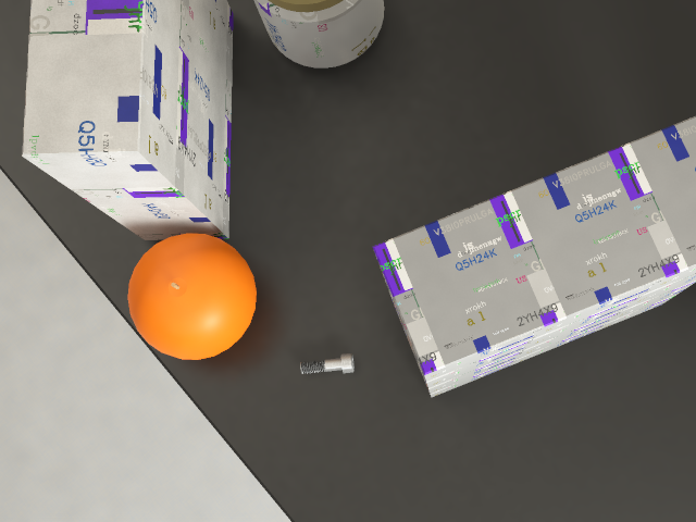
the bolt at [330, 364] behind the box at [135, 109] (depth) - 163 mm
pixel [605, 272] observed depth - 448 mm
which nearer pixel [191, 44] vs pixel [311, 213] - pixel [191, 44]
